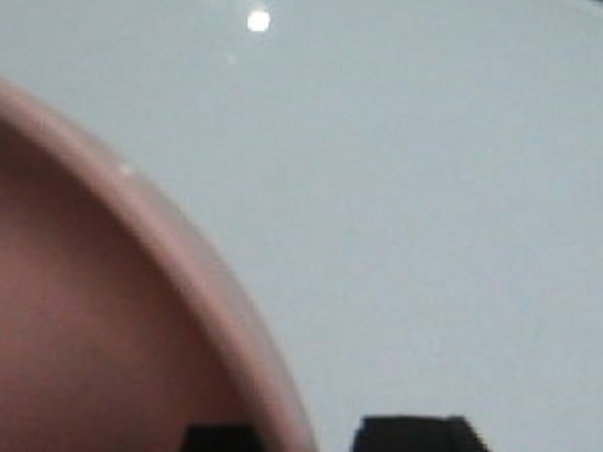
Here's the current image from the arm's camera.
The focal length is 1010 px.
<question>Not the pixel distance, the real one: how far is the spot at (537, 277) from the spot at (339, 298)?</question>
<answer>98 mm</answer>
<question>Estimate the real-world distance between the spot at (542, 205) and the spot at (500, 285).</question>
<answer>65 mm</answer>
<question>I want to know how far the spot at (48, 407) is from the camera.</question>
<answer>152 mm</answer>
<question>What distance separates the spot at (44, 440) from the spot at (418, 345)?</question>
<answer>313 mm</answer>
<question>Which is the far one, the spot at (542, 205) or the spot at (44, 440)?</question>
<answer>The spot at (542, 205)</answer>
